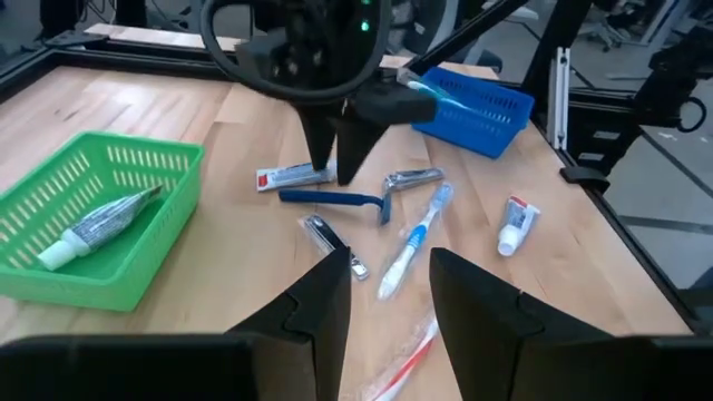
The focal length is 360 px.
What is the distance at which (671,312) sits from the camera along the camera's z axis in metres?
0.32

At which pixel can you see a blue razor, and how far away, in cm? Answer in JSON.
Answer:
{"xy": [333, 199], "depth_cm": 36.3}

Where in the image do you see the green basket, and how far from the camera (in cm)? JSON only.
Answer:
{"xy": [67, 183], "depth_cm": 29.6}

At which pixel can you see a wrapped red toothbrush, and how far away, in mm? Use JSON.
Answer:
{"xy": [407, 357], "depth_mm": 262}

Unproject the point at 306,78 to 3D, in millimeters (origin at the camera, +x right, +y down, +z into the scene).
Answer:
(-37, -89, 257)

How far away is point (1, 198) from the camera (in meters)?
0.25

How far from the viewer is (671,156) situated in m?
2.26

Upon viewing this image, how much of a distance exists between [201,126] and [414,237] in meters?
0.30

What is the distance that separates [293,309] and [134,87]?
1.836 ft

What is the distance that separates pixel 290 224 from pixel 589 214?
34.2 cm

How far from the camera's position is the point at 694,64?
1.817 feet

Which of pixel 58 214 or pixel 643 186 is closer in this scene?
pixel 58 214

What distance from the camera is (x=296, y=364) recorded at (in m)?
0.05

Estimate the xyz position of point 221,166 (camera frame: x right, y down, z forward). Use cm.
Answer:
(-15.3, -4.1, 39.7)

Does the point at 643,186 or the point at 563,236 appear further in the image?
the point at 643,186

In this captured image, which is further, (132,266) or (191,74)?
(191,74)

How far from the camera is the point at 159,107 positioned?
471 mm

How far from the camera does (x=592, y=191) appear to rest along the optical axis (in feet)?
1.48

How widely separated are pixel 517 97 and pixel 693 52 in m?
0.30

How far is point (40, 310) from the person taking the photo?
0.25m
